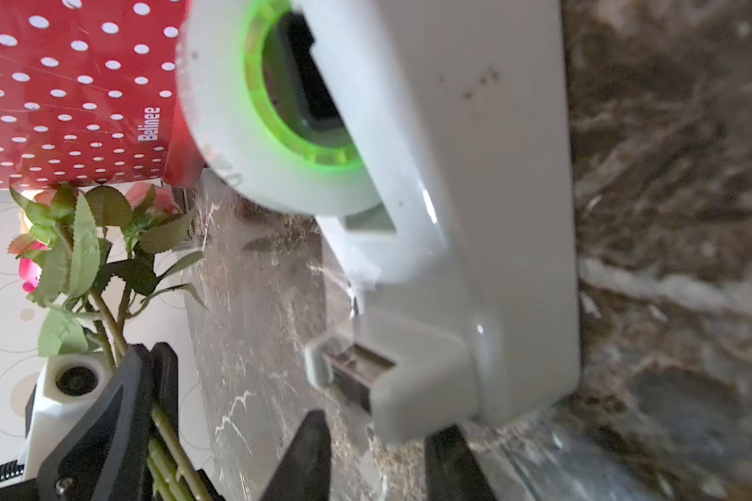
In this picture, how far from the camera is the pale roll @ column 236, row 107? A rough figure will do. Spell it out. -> Seven centimetres
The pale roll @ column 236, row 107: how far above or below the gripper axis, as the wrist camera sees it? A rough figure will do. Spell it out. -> Seven centimetres up
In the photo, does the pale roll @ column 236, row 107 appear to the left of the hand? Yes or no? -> Yes
